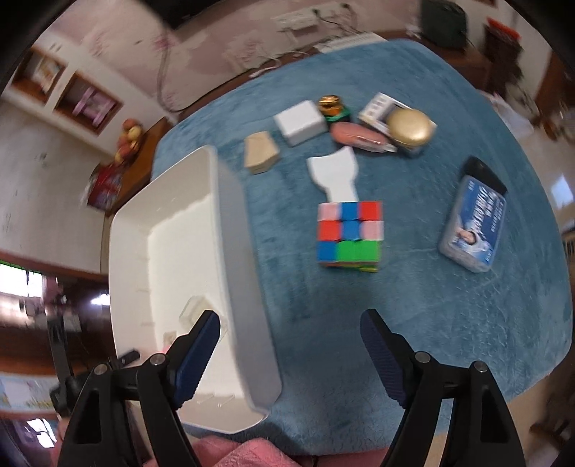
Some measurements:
Which of point (226,426) and point (446,374) is the camera farther from?
point (226,426)
For this photo, is point (432,231) or point (352,107) closer to the camera?
point (432,231)
Is point (297,417) or point (111,299) the nearer one?
point (297,417)
Looking at this photo, what's the depth of point (341,271)?
0.237 meters
For the log: distance between point (111,299) and point (446,374)?
0.398 meters
Please estimate how far point (226,426) lies from point (297,417).
0.093 meters
